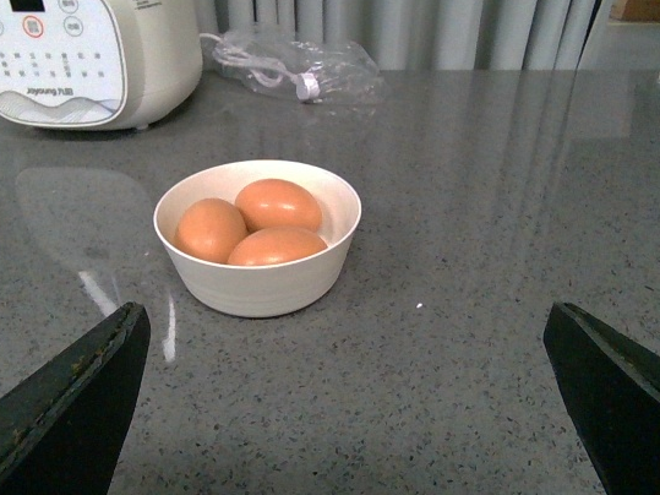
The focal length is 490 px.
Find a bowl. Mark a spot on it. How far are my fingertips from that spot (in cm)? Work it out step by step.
Where the fingertips would meet: pixel (336, 316), depth ~ 10.0 cm
Bowl: pixel (257, 235), depth ~ 26.0 cm
Forward = object depth - fingertip depth = 26.0 - 10.0 = 16.0 cm
Right of the fingertips ~ -3.0 cm
Down from the fingertips ~ -0.7 cm
Straight-line distance = sqrt(forward**2 + right**2 + down**2) = sqrt(16.0**2 + (-3.0)**2 + (-0.7)**2) = 16.3 cm
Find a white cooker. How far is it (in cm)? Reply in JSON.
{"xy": [71, 17], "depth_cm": 40.8}
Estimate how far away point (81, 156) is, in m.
0.459
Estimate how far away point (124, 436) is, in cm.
9.1
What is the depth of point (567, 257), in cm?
31.0
